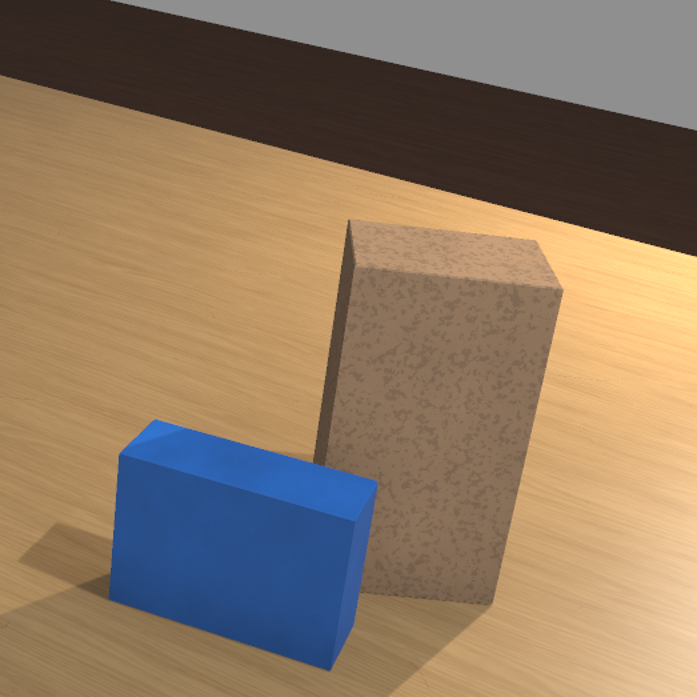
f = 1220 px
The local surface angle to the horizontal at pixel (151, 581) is 90 deg.
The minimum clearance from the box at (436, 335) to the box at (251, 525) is 2 centimetres.
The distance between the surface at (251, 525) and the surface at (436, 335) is 13 centimetres.
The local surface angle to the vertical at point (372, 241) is 90 deg.
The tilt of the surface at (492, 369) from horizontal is 90 deg.
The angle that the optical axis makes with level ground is 24 deg.
